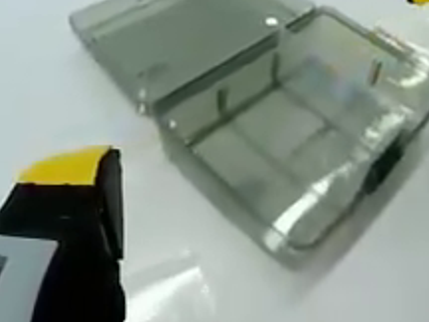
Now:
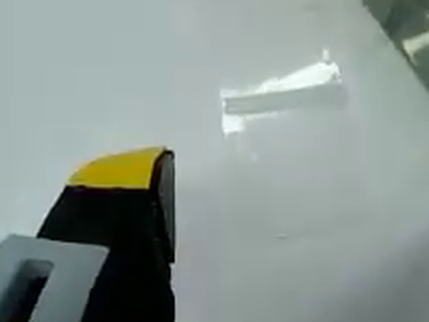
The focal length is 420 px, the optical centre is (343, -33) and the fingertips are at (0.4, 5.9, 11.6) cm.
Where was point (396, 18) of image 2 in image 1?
[220, 203]
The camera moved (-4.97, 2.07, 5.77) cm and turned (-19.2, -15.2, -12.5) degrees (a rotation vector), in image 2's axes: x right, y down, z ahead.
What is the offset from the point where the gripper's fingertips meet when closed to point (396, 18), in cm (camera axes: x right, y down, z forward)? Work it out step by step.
Match in image 1: (220, 203)
Lens distortion: too large to triangulate
Depth by eye ≈ 17.6 cm
Right of the camera = (x - centre x) · depth / focal length = (396 - 343) · 17.6 / 420 = 2.2 cm
Down from the camera = (y - centre y) · depth / focal length = (18 - (-33)) · 17.6 / 420 = 2.1 cm
Offset = (right, down, depth) - fingertips = (2.2, 2.1, 17.6) - (0.4, 5.9, 11.6) = (1.8, -3.8, 6.0) cm
Between the fingers? no
